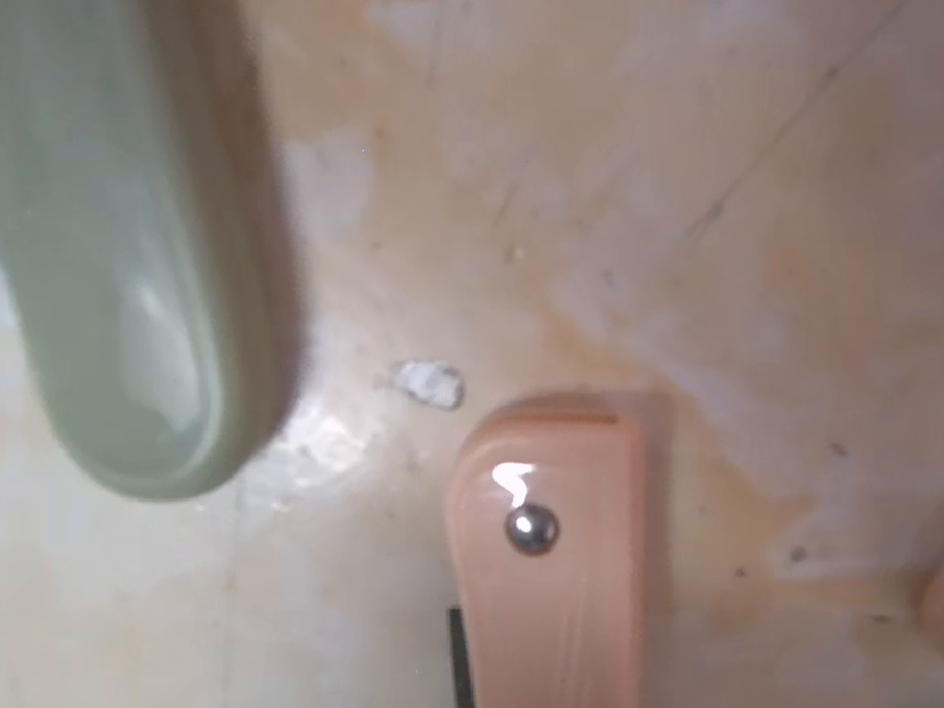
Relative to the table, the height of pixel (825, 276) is zero millimetres.
